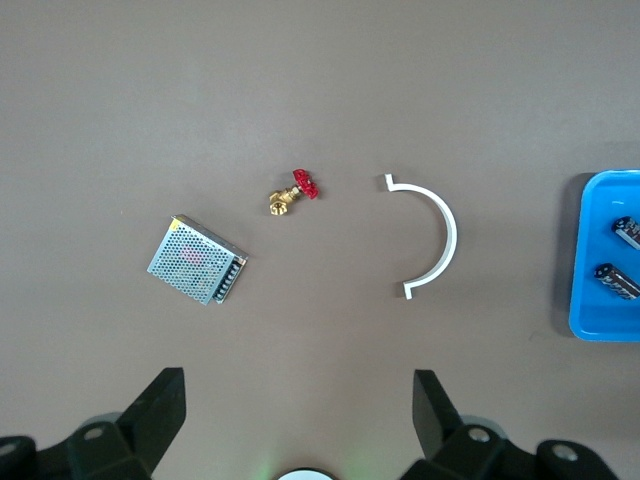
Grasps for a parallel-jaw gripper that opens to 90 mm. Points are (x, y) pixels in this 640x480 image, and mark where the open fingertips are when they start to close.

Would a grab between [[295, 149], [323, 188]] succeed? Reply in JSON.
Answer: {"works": false, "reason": "slips"}

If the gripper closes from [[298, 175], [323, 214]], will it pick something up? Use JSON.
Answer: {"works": false, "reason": "finger_hits_object"}

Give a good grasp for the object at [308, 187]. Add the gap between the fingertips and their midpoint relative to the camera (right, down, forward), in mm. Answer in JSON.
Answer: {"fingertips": [[296, 189], [317, 176]], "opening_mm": 38, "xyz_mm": [-25, -93, 594]}

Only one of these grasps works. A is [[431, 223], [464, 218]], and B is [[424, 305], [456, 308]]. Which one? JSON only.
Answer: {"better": "A", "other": "misses"}

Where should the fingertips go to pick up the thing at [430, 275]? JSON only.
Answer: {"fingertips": [[438, 228], [459, 224]]}

